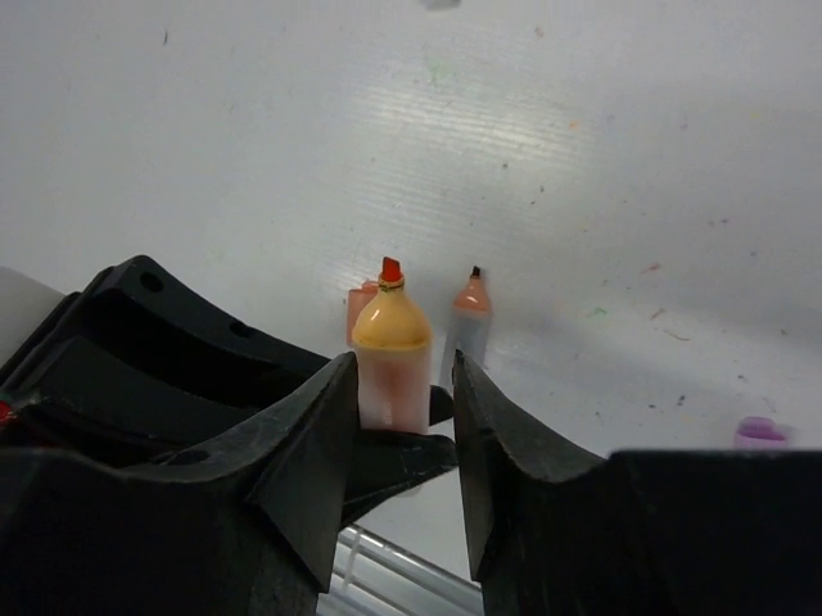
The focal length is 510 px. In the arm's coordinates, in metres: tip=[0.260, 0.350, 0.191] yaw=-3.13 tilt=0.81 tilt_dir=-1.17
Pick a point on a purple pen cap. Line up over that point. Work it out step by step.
Purple pen cap: pixel (758, 433)
Where the gripper would land: (413, 361)
Offset right in the picture ≈ 0.131 m
Offset up in the picture ≈ -0.069 m
Picture right, in the arm's axes = (cos(yaw), sin(yaw)) = (cos(-3.13), sin(-3.13)) = (-1.000, -0.012)
Picture up, in the arm's axes = (-sin(yaw), cos(yaw)) = (0.012, -1.000)
Move = offset right * picture right + offset up * picture up = 0.131 * (-1.000, -0.012) + (-0.069) * (0.012, -1.000) = (-0.132, 0.067) m
Goal = tip + move = (0.260, 0.350) + (-0.132, 0.067) = (0.128, 0.417) m
Distance to move = sqrt((-0.132)^2 + 0.067^2) = 0.148 m
Lined up before the move (within 0.02 m)? 0.148 >= 0.02, so no
